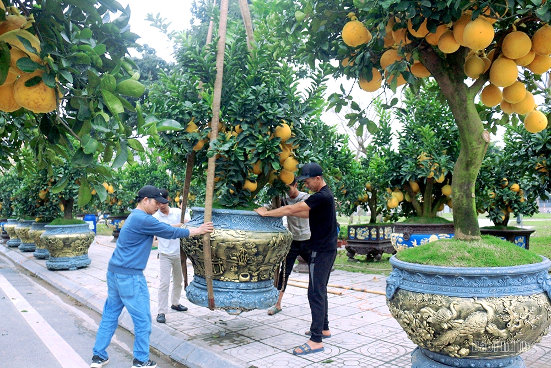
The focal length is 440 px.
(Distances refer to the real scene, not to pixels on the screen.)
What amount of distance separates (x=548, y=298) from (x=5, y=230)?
2004 centimetres

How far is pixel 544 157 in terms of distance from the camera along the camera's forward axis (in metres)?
6.92

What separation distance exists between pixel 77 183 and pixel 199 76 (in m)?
7.21

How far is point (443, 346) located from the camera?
289cm

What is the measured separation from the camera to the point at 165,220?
6082 millimetres

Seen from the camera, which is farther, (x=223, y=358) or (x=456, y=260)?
(x=223, y=358)

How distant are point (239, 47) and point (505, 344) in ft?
11.4

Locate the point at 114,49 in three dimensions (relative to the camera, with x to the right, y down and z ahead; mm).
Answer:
(-830, -692, 2271)

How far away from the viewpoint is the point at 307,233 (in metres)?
5.73

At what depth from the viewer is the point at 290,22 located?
142 inches

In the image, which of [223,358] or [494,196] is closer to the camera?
[223,358]

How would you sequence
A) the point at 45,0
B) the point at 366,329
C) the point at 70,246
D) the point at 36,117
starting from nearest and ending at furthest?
the point at 45,0 → the point at 36,117 → the point at 366,329 → the point at 70,246

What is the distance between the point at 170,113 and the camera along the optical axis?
4.32 metres

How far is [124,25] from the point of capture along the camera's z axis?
7.27ft

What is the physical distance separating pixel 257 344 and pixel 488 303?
8.37 feet

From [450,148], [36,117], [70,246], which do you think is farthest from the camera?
[70,246]

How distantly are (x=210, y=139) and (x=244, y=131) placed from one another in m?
0.33

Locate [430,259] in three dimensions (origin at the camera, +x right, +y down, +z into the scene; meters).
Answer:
(1.08, 0.52, 3.07)

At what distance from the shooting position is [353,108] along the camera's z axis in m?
3.64

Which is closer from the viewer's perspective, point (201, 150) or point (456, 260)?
point (456, 260)

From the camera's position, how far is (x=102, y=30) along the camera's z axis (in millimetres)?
2178

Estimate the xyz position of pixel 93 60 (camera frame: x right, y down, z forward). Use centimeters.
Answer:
(-85, -57, 204)

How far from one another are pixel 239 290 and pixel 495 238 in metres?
2.24
